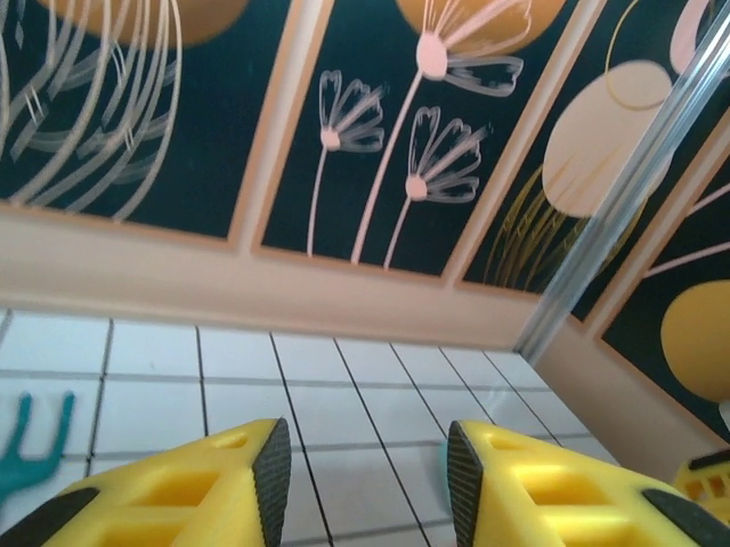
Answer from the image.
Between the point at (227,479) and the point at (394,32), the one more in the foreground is the point at (227,479).
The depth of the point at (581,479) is 6.8 cm.
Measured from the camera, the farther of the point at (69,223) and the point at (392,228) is the point at (392,228).
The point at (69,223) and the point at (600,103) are 74.4 cm apart.
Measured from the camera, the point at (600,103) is 67.8 cm away.
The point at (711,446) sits 63.7 cm from the camera.
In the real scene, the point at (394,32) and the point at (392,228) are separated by 25.9 cm, point to point.
